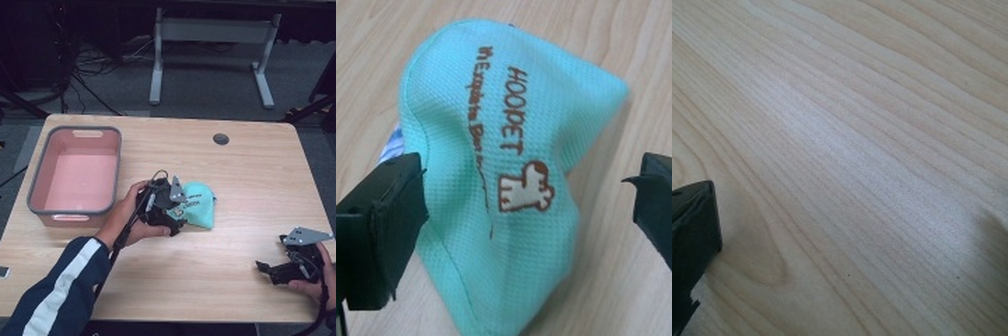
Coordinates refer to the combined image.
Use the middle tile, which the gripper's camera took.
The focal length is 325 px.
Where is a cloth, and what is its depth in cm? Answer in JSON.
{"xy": [505, 186], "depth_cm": 14.0}
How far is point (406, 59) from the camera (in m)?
0.238
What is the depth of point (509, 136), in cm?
14.0
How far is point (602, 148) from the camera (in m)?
0.186
